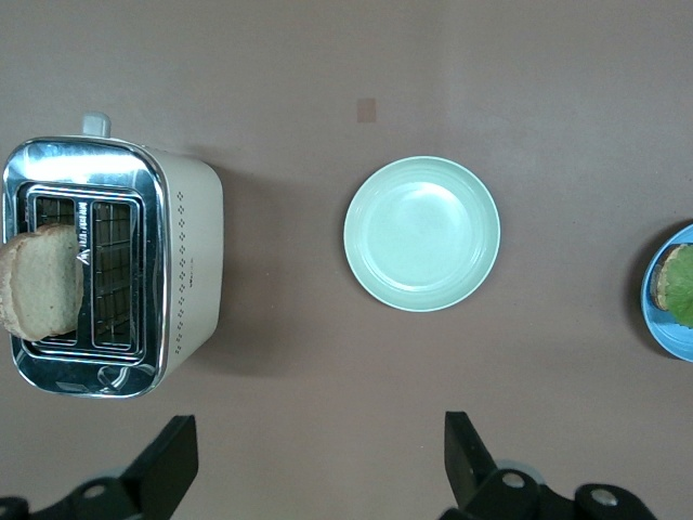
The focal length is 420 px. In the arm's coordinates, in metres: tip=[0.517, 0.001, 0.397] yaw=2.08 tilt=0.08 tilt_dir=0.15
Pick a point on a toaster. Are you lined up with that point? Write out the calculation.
Toaster: pixel (143, 206)
Where the gripper would land: (350, 264)
Gap right in the image: about -0.182 m
Gap up in the image: about 0.081 m
Image right, in the arm's axes = (cos(yaw), sin(yaw)) = (cos(2.08), sin(2.08)) = (-0.487, 0.873)
Image up, in the arm's axes = (-sin(yaw), cos(yaw)) = (-0.873, -0.487)
Move = gap right * image right + gap up * image up = -0.182 * (-0.487, 0.873) + 0.081 * (-0.873, -0.487) = (0.018, -0.198) m
New position = tip + move = (0.517, 0.001) + (0.018, -0.198) = (0.535, -0.197) m
Distance to move = sqrt(0.018^2 + (-0.198)^2) = 0.199 m
Lined up (within 0.02 m)? 0.199 >= 0.02, so no
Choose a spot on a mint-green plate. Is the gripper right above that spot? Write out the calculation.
Mint-green plate: pixel (422, 226)
Where the gripper would land: (350, 264)
Gap right in the image: about 0.094 m
Gap up in the image: about 0.045 m
Image right, in the arm's axes = (cos(yaw), sin(yaw)) = (cos(2.08), sin(2.08)) = (-0.487, 0.873)
Image up, in the arm's axes = (-sin(yaw), cos(yaw)) = (-0.873, -0.487)
Move = gap right * image right + gap up * image up = 0.094 * (-0.487, 0.873) + 0.045 * (-0.873, -0.487) = (-0.085, 0.060) m
New position = tip + move = (0.517, 0.001) + (-0.085, 0.060) = (0.432, 0.061) m
Distance to move = sqrt((-0.085)^2 + 0.060^2) = 0.104 m
Lined up (within 0.02 m)? 0.104 >= 0.02, so no
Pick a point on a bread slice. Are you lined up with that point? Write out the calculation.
Bread slice: pixel (41, 286)
Where the gripper would land: (350, 264)
Gap right in the image: about -0.273 m
Gap up in the image: about 0.012 m (as if seen from straight overhead; perspective puts the point's pixel below the landing spot)
Image right, in the arm's axes = (cos(yaw), sin(yaw)) = (cos(2.08), sin(2.08)) = (-0.487, 0.873)
Image up, in the arm's axes = (-sin(yaw), cos(yaw)) = (-0.873, -0.487)
Move = gap right * image right + gap up * image up = -0.273 * (-0.487, 0.873) + 0.012 * (-0.873, -0.487) = (0.122, -0.244) m
New position = tip + move = (0.517, 0.001) + (0.122, -0.244) = (0.639, -0.243) m
Distance to move = sqrt(0.122^2 + (-0.244)^2) = 0.273 m
Lined up (within 0.02 m)? 0.273 >= 0.02, so no
